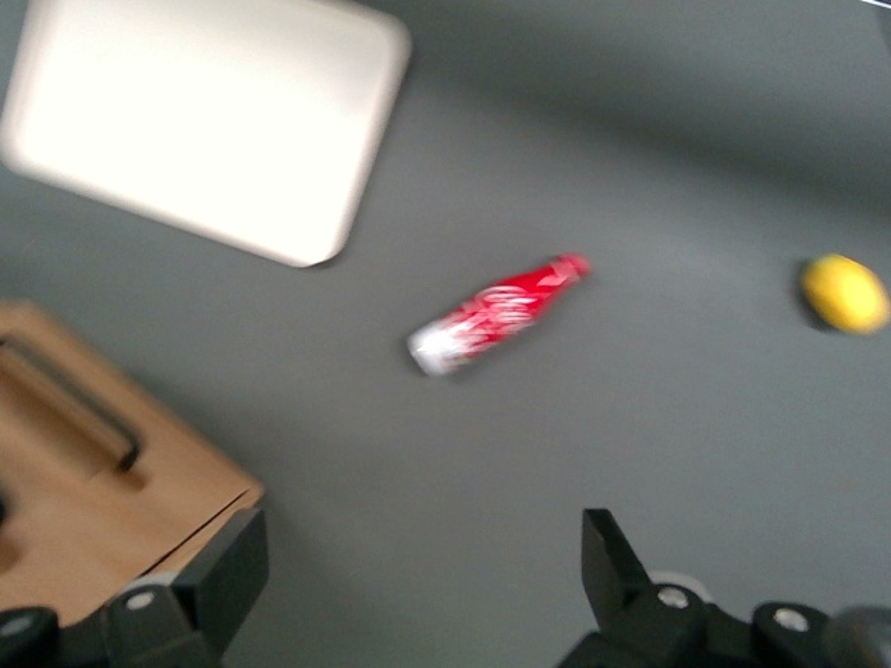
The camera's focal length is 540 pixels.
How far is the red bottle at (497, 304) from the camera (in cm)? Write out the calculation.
Actual size ≈ 5.2 cm
Edge pixels: (488, 288), (514, 333)
Size in pixels = √((514 - 488)² + (333 - 288)²) = 52 px
Depth = focal length · actual size / size in pixels = 540 · 5.2 / 52 = 54.0 cm
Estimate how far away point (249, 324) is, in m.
0.588
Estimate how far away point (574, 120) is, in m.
0.553
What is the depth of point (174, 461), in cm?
52.9
